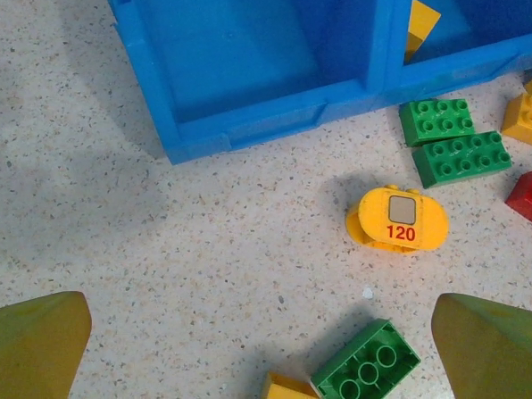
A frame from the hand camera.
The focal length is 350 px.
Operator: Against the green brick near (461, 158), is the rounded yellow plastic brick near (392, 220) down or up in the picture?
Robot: Down.
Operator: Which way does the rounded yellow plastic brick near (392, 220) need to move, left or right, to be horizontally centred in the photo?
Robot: Left.
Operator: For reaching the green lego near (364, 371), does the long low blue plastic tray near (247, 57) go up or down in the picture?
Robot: Down.
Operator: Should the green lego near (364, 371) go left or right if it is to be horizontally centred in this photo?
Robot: Left.
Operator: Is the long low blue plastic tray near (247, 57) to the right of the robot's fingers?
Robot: No.
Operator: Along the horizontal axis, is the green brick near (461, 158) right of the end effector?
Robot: Yes.
